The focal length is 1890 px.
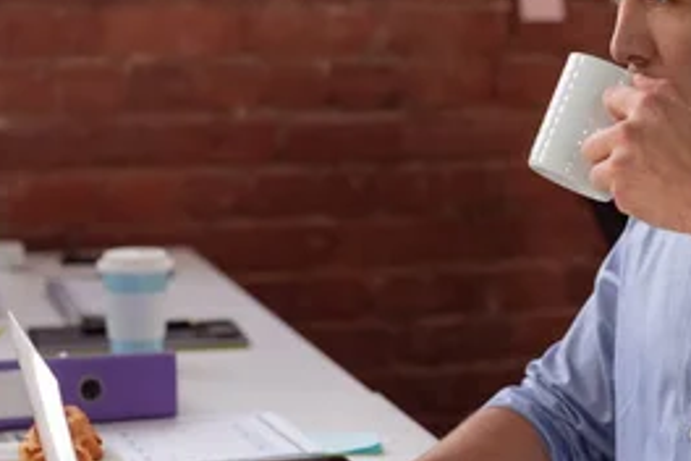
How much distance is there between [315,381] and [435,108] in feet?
4.00

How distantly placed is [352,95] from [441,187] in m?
0.23

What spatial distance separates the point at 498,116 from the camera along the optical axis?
3384mm

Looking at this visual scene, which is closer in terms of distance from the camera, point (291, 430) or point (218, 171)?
point (291, 430)

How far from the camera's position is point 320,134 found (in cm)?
333

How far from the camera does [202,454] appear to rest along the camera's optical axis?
1.87m

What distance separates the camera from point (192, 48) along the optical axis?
3.26 m

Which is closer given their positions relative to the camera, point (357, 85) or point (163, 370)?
point (163, 370)

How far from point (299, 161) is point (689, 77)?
1.80 metres

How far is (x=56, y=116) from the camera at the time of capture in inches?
127

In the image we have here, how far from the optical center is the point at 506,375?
3.48 metres

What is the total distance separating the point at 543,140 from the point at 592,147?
0.09m

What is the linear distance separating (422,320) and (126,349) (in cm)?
120

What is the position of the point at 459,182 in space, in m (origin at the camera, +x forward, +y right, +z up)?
(3.39, 0.20, 0.09)

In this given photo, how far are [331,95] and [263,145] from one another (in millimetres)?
148

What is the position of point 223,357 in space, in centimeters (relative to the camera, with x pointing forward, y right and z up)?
(238, -15, -16)

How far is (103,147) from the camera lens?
10.7 ft

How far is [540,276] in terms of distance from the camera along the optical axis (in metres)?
3.46

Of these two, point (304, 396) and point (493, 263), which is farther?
point (493, 263)

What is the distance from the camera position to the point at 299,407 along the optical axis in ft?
6.88

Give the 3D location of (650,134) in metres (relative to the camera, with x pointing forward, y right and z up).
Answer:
(1.38, 0.22, 0.07)
